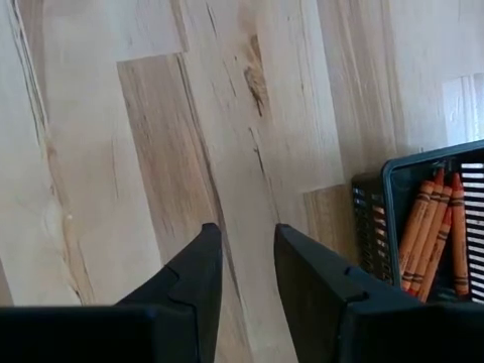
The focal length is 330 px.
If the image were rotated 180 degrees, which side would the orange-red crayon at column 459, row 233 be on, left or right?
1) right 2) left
2
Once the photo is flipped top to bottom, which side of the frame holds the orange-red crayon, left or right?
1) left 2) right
2
